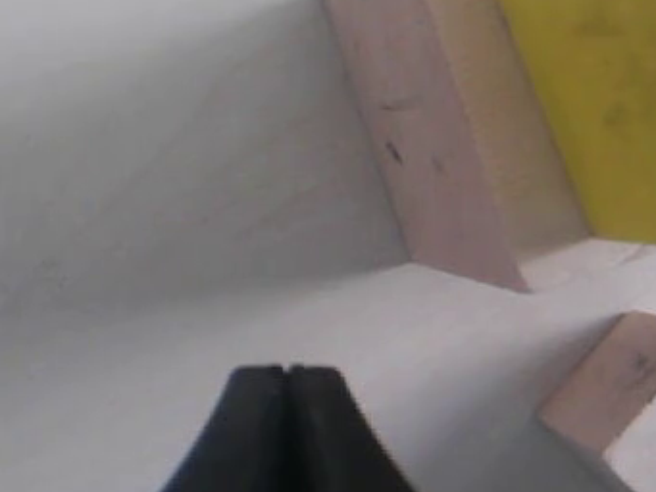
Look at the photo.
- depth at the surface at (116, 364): 9.4 inches.
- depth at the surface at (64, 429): 9.4 inches.
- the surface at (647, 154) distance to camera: 5.7 inches.
